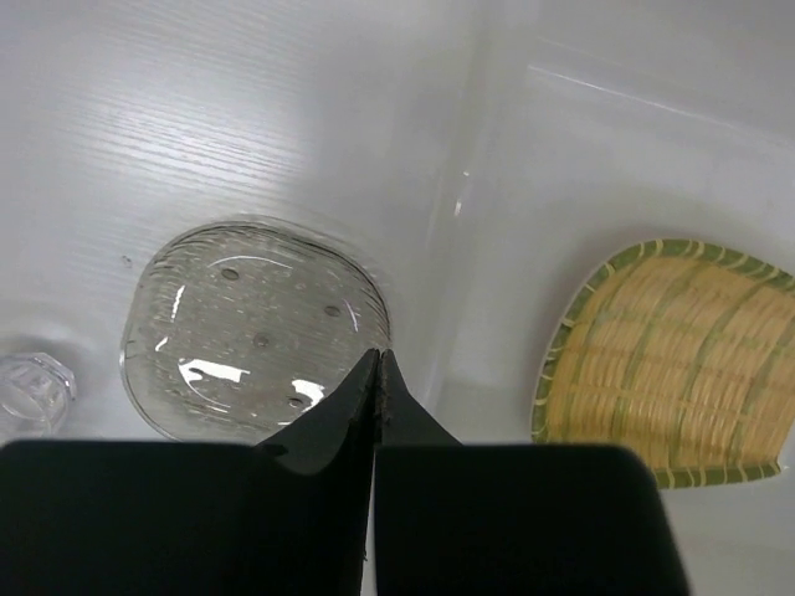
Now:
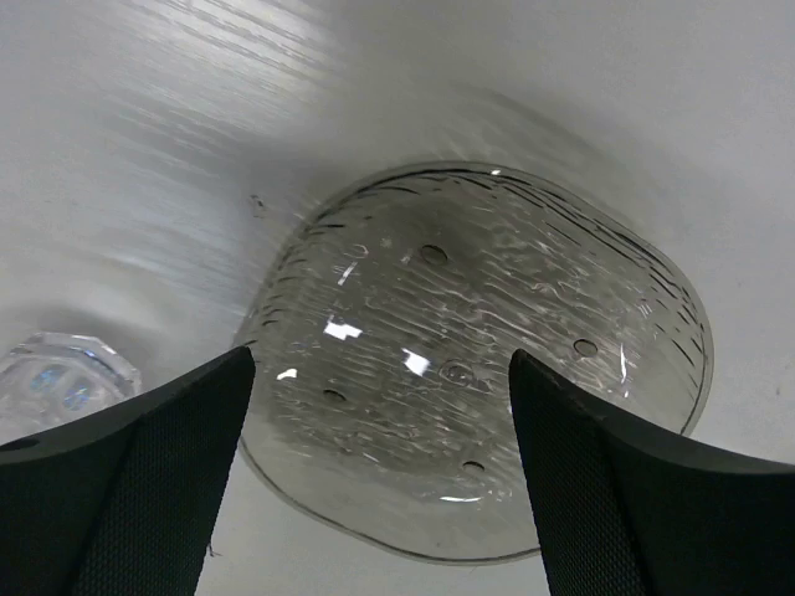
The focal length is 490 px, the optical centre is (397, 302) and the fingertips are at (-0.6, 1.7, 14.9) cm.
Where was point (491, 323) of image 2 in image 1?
[274, 308]
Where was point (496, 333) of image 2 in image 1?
[280, 315]
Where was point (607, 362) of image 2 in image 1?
[345, 316]
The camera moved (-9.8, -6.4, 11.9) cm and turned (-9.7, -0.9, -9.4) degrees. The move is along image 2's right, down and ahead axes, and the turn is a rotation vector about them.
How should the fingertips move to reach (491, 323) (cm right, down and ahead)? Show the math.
Match in image 1: (274, 308)
Lens distortion: small
Without the rotation = (274, 308) rotated by (9.7, 0.9, 9.4) degrees = (288, 205)
Shift in x = 288 − 491 = -203 px
Pixels from centre = 288 − 397 = -109 px
Depth = (focal length × move right − pixels from centre × move ahead) / shift = (490 × (-9.8) − (-109) × 11.9) / (-203) = (-4802 − (-1297.1)) / (-203) = -3504.9 / (-203) = 17.3 cm
Right of the camera = (x − centre x) × depth / focal length = (491 − 397) × 17.3 / 490 = 3.3 cm
Down from the camera = (y − centre y) × depth / focal length = (323 − 302) × 17.3 / 490 = 0.7 cm
From the fingertips = (right, down, depth) − fingertips = (3.3, 0.7, 17.3) − (-0.6, 1.7, 14.9) = (3.9, -1.0, 2.4) cm
Is that point where the fingertips would close? no
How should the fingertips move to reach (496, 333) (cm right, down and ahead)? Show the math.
Match in image 1: (280, 315)
Lens distortion: small
Without the rotation = (280, 315) rotated by (9.7, 0.9, 9.4) degrees = (293, 213)
Shift in x = 293 − 496 = -203 px
Pixels from centre = 293 − 397 = -104 px
Depth = (focal length × move right − pixels from centre × move ahead) / shift = (490 × (-9.8) − (-104) × 11.9) / (-203) = (-4802 − (-1237.6)) / (-203) = -3564.4 / (-203) = 17.6 cm
Right of the camera = (x − centre x) × depth / focal length = (496 − 397) × 17.6 / 490 = 3.6 cm
Down from the camera = (y − centre y) × depth / focal length = (333 − 302) × 17.6 / 490 = 1.1 cm
From the fingertips = (right, down, depth) − fingertips = (3.6, 1.1, 17.6) − (-0.6, 1.7, 14.9) = (4.2, -0.6, 2.7) cm
Is that point where the fingertips would close? no
